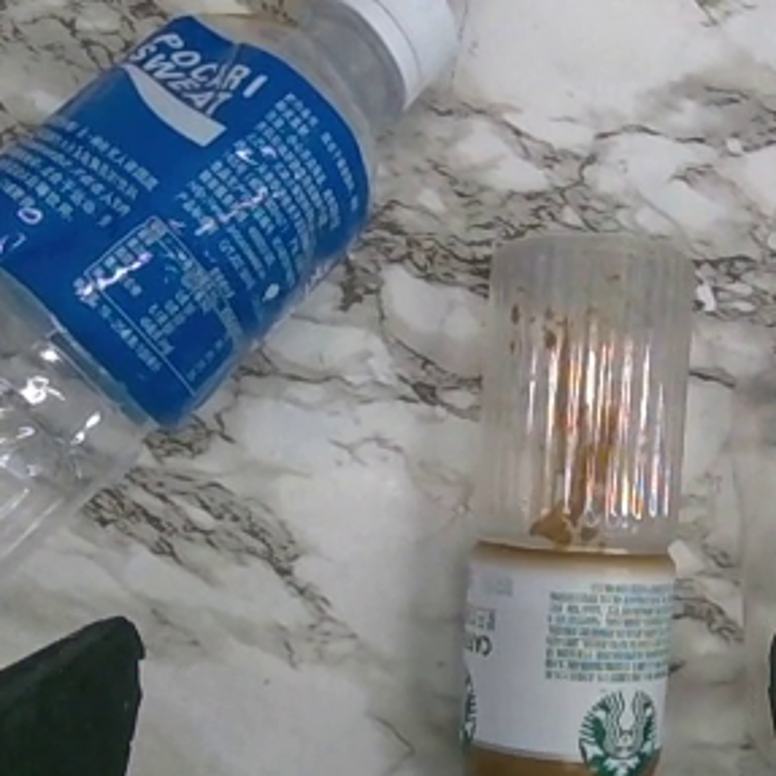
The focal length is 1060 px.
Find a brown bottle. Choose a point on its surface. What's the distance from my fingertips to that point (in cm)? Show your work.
Where the fingertips would meet: at (452, 648), depth ≈ 14.9 cm
Brown bottle: at (566, 642), depth ≈ 25.3 cm
Forward = object depth - fingertip depth = 25.3 - 14.9 = 10.4 cm
Right of the fingertips ≈ 2.2 cm
Down from the fingertips ≈ 1.2 cm
Total distance = √(forward² + right² + down²) = √(10.4² + 2.2² + 1.2²) = 10.7 cm
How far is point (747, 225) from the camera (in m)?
0.324
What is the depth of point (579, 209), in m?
0.303
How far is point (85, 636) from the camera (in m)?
0.136
